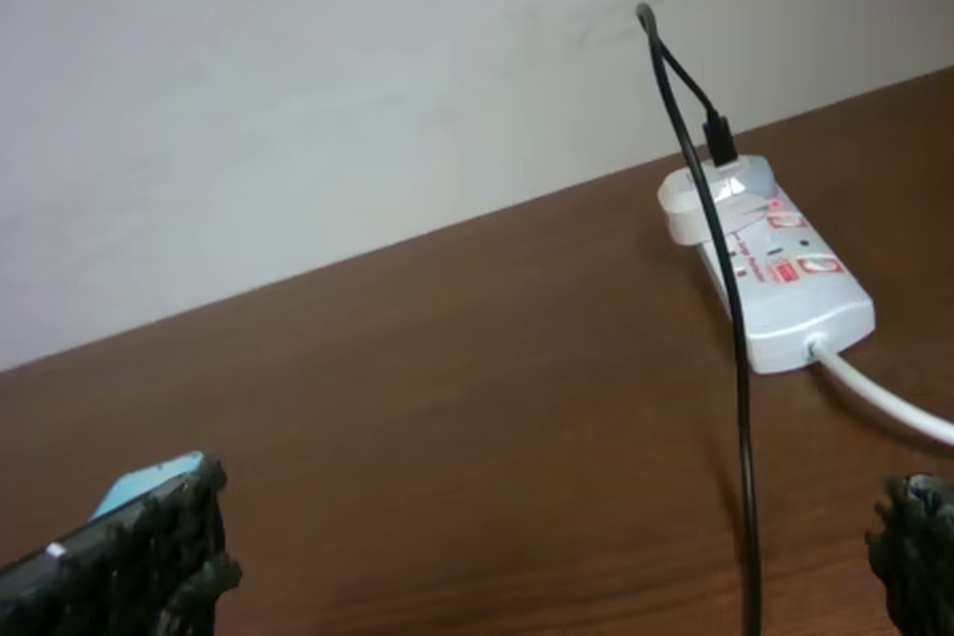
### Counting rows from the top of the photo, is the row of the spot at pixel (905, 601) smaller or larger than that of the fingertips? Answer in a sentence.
The row number is larger for the spot at pixel (905, 601).

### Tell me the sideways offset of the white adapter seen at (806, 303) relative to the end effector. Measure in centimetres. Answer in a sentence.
The sideways correction needed to align the end effector with the white adapter seen at (806, 303) is 12.2 centimetres to the right.

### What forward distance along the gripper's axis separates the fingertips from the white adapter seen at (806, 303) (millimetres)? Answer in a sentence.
For the fingertips to be even with the white adapter seen at (806, 303), the arm must advance 231 millimetres.

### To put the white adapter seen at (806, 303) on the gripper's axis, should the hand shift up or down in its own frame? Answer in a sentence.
In gripper coordinates, pointing straight at the white adapter seen at (806, 303) requires the gripper to move down.

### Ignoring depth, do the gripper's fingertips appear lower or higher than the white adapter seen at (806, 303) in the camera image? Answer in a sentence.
In the camera image, the gripper's fingertips appear lower than the white adapter seen at (806, 303).

